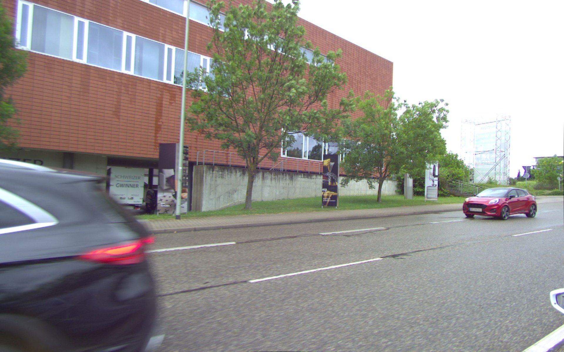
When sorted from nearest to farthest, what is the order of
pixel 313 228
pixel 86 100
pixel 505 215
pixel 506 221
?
pixel 313 228 < pixel 506 221 < pixel 505 215 < pixel 86 100

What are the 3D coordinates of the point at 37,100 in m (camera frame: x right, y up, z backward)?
(-13.53, 4.10, -15.89)

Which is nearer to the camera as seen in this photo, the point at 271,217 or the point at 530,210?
the point at 271,217

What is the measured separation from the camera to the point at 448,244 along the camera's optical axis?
7.29 meters

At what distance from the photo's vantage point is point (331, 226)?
10.6 meters

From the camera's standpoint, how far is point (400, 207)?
17.3m

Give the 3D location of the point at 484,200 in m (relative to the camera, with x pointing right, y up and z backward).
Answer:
(10.04, -1.10, -14.52)

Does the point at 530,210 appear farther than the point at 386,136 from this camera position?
No

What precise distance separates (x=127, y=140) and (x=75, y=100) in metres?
3.38

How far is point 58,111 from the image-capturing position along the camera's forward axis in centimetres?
1641

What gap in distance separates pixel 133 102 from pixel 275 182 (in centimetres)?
1123

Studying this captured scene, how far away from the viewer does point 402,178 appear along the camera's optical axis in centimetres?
3248

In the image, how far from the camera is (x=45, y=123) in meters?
16.1

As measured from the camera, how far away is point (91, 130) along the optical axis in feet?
56.8

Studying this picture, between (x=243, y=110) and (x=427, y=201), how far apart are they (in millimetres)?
15288

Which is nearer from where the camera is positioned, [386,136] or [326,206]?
[326,206]

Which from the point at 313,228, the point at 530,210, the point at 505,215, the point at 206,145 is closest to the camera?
the point at 313,228

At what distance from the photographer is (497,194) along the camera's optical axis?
14.5m

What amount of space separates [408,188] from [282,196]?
12428mm

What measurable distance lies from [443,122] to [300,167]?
1220 cm

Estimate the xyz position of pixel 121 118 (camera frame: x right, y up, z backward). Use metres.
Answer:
(-10.27, 3.64, -18.24)

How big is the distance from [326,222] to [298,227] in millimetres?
1957

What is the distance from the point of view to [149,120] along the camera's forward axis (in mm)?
19253
